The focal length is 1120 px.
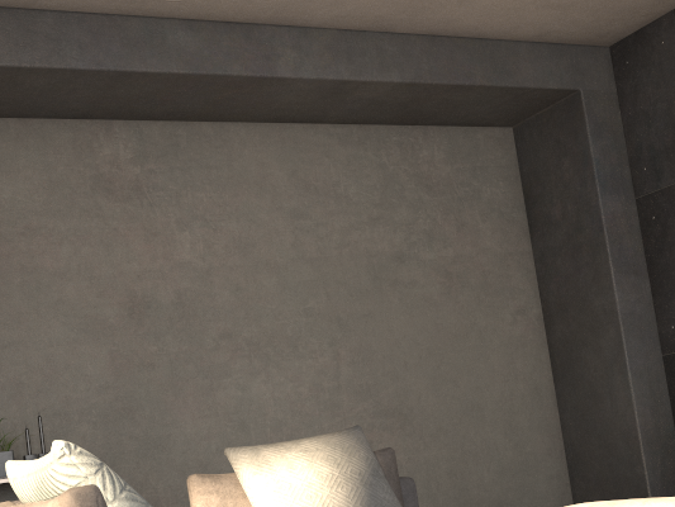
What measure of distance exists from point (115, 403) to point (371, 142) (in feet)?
7.84

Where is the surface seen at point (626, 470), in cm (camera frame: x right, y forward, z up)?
(181, 688, -136)

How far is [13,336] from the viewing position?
5941 millimetres

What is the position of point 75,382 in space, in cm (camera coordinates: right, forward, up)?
(-141, 603, -70)

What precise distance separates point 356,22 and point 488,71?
959mm

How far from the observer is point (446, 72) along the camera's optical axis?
6706 mm

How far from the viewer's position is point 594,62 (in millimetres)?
7274

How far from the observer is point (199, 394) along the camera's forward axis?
6.34 metres

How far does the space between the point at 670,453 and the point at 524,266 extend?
1.59 meters

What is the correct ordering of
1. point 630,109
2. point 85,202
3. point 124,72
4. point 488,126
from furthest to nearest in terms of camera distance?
point 488,126 > point 630,109 > point 85,202 > point 124,72

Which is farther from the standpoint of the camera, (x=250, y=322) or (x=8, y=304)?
(x=250, y=322)

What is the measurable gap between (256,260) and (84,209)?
3.44 ft

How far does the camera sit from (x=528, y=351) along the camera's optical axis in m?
7.45

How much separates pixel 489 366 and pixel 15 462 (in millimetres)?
5145

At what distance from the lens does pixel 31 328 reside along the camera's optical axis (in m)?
5.99

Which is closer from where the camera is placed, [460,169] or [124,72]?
[124,72]

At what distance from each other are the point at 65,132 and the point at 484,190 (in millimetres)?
2808

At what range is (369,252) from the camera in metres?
7.06

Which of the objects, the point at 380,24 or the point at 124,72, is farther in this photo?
the point at 380,24

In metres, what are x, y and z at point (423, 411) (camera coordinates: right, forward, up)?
(0.54, 6.98, -0.99)

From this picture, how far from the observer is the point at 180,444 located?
6215 millimetres

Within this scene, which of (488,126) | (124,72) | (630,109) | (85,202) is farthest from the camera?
(488,126)

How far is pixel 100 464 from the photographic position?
2.07m
